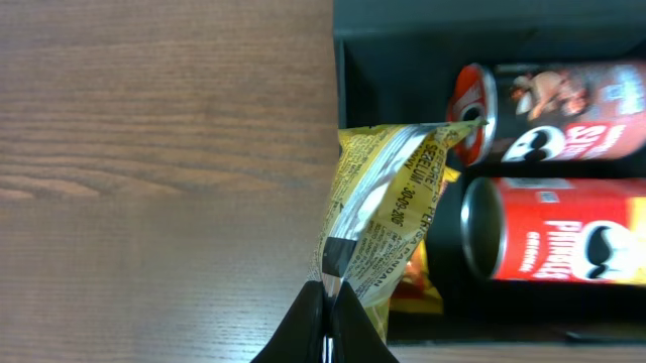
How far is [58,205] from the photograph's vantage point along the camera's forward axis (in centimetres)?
28.2

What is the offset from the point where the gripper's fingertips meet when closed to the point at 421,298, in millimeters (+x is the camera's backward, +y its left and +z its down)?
(-130, -67, 47)

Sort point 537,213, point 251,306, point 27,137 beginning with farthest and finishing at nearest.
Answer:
point 27,137, point 251,306, point 537,213

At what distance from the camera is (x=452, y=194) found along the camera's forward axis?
25.7 cm

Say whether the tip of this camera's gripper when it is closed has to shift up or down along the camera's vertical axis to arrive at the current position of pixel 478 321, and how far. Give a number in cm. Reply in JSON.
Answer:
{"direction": "down", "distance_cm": 5.7}

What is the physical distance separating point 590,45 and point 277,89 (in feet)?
0.745

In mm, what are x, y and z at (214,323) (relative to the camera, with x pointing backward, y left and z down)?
(-258, 89, 112)

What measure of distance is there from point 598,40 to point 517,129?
0.262 feet

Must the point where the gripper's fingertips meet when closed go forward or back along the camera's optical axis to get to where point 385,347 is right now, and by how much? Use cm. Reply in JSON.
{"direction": "back", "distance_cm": 3.6}

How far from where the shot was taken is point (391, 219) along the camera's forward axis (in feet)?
0.342

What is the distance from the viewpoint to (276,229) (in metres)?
0.266

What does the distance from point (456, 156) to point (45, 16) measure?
1.312 feet

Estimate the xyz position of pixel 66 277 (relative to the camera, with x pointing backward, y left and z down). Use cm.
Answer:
(-27.2, 21.8, 8.0)

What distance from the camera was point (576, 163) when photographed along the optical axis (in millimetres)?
231

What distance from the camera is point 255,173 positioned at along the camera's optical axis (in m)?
0.274

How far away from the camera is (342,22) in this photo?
20.0 centimetres

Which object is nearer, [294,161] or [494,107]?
[494,107]

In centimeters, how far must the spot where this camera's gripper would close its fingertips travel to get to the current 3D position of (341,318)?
2.6

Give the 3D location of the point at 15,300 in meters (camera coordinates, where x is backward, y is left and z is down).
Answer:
(-0.272, 0.260, 0.099)

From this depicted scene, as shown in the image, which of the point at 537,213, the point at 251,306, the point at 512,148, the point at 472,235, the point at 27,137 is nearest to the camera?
the point at 537,213

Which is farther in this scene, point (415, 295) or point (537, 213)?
point (415, 295)

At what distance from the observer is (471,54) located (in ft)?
0.724

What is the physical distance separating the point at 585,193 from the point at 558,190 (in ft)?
0.050

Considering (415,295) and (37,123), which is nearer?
(415,295)

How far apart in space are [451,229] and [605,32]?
0.158 meters

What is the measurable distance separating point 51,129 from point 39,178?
0.046m

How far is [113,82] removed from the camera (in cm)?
29.6
